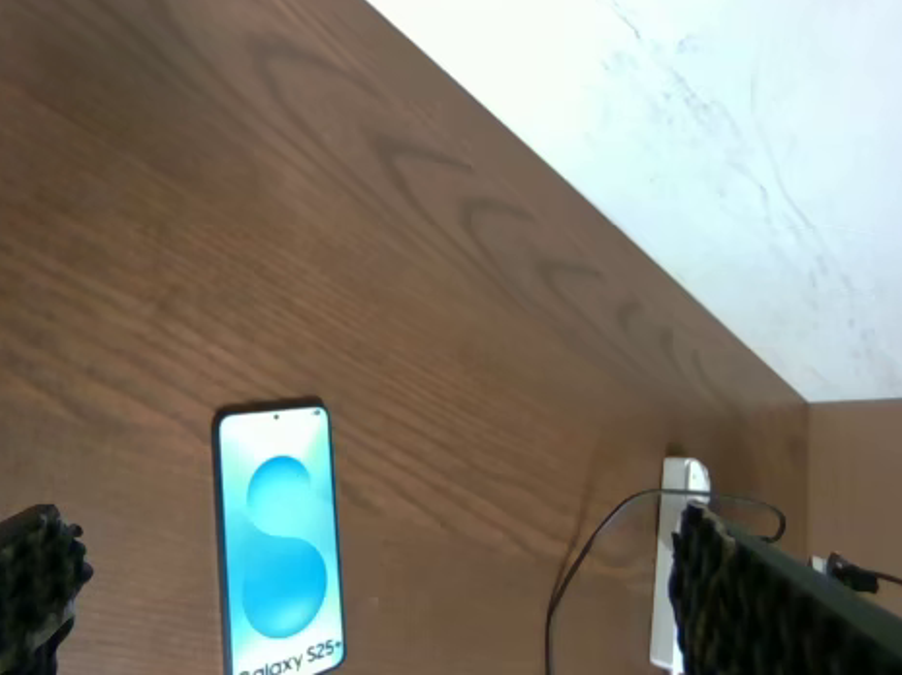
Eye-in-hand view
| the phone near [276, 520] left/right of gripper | Left |
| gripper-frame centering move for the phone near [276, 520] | Left by 2.4 in; down by 7.3 in |
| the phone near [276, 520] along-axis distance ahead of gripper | 8.0 in |
